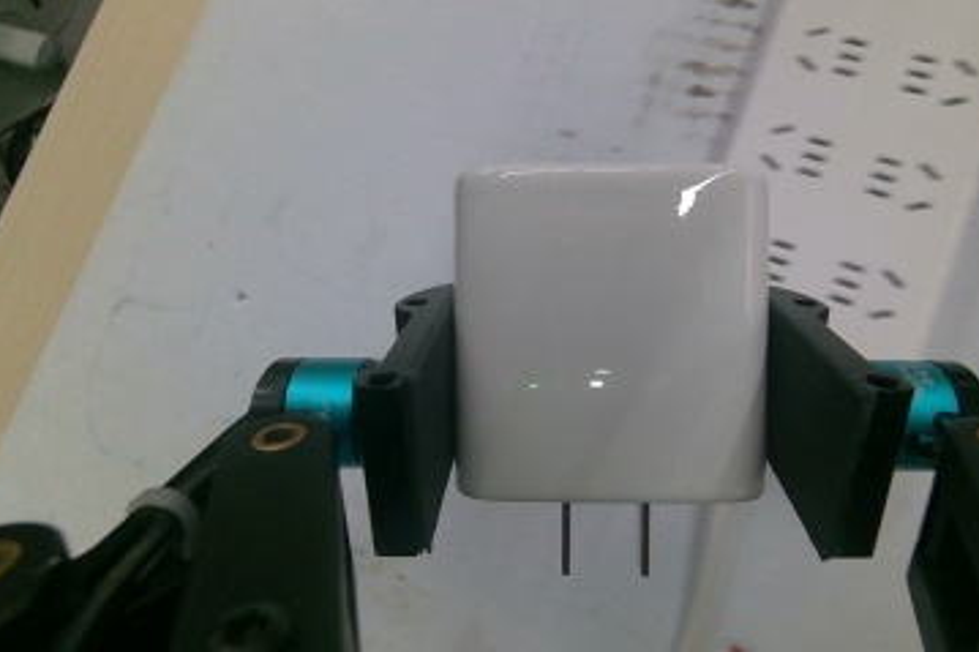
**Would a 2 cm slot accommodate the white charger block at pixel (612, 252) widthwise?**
no

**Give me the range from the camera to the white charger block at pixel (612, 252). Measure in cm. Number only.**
9.1

